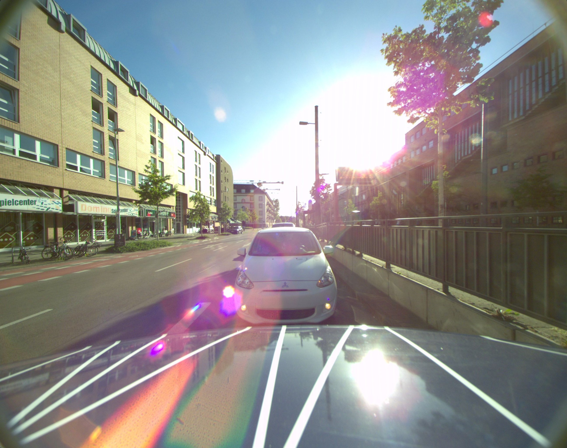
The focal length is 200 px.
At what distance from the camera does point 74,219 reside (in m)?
17.4

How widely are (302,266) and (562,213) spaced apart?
31.3 m

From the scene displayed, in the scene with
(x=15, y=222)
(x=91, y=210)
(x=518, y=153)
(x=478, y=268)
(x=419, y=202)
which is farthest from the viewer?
(x=419, y=202)

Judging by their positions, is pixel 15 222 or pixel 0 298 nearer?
pixel 0 298

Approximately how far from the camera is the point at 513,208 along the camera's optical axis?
23591 mm

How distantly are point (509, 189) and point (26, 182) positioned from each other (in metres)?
40.5

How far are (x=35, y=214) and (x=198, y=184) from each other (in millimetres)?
26203

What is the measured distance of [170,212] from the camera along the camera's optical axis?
28.9m

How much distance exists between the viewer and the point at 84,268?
8.96 m

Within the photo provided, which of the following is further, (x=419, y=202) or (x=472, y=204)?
(x=419, y=202)

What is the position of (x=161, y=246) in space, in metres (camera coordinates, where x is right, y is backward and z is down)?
(-10.63, -17.14, 1.72)

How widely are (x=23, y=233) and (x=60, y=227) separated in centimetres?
220

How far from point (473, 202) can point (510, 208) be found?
488 cm

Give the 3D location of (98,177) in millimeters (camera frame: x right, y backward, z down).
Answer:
(-17617, -18802, -4609)

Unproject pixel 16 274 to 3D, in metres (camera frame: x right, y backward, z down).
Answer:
(-11.16, -8.28, 2.00)

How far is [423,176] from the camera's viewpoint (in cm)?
4088

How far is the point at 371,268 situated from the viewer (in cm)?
459

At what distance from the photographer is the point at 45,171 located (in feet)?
47.5

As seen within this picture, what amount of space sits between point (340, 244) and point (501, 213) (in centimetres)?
3073

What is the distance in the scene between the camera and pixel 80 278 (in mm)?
7159

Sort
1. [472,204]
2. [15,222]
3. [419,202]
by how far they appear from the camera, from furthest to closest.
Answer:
[419,202], [472,204], [15,222]

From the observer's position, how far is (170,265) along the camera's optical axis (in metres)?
8.91

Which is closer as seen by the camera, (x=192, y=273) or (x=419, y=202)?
(x=192, y=273)
